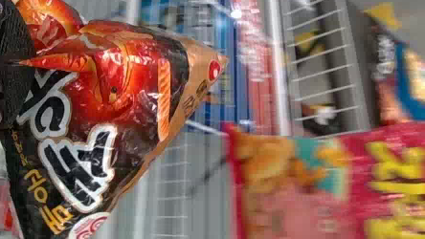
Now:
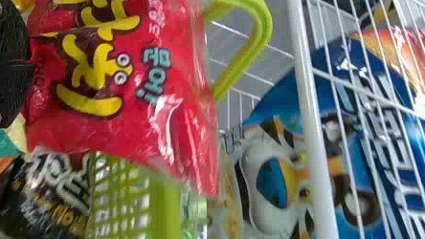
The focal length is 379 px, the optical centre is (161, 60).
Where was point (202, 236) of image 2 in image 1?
hidden
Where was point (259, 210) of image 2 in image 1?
hidden
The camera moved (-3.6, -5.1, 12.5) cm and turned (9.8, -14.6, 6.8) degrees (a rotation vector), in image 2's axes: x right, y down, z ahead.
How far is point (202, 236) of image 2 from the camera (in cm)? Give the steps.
In image 1: hidden, so can't triangulate
Estimated depth ≈ 72.0 cm
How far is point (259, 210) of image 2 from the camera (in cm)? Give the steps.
In image 1: hidden, so can't triangulate
Estimated depth ≈ 41.4 cm
